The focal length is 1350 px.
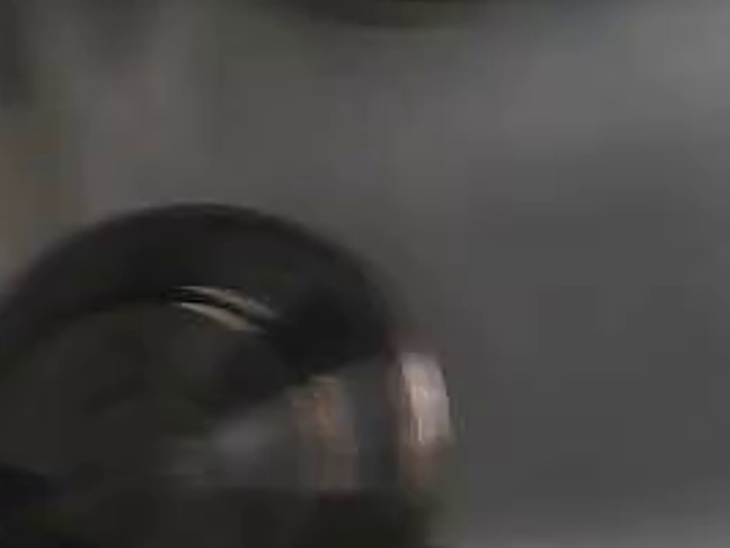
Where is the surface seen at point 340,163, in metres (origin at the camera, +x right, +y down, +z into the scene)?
(-0.006, -0.025, 0.306)

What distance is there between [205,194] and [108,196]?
0.021 meters

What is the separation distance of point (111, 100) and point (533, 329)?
0.107 metres

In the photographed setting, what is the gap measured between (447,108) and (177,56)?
63 millimetres

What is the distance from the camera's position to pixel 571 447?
301mm

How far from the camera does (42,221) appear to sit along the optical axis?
11.38 inches

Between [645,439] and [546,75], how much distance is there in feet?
0.283

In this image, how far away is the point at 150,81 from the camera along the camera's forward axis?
30.1 cm

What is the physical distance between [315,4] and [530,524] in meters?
0.126

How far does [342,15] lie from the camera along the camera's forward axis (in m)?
0.314

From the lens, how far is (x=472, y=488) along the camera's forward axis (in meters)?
0.294

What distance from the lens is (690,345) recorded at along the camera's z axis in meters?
0.310

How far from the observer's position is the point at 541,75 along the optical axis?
321 millimetres

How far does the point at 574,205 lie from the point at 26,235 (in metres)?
0.123

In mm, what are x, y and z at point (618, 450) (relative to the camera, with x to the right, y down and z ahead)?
(55, 39, 302)

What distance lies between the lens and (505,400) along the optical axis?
11.85 inches

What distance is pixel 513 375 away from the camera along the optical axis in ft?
0.993

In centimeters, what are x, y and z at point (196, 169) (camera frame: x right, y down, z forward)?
(-3.7, -2.3, 29.9)
